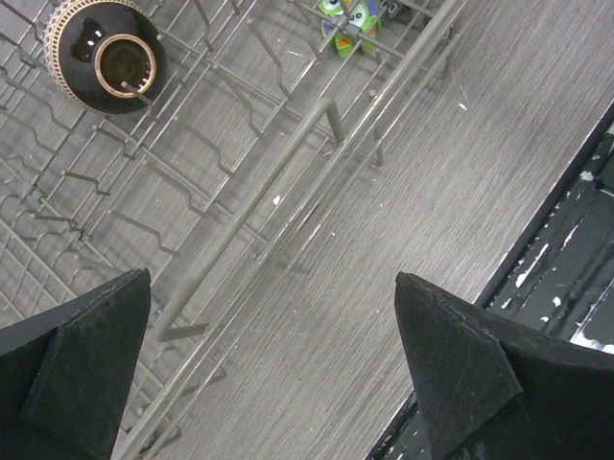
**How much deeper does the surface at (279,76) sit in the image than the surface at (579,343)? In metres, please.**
My estimate is 0.093 m.

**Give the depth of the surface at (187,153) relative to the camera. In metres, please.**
Around 0.425 m.

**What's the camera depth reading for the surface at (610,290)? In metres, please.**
Close to 0.321 m.

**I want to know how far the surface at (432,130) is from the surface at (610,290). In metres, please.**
My estimate is 0.184 m.

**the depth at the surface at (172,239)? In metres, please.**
0.412 m from the camera.

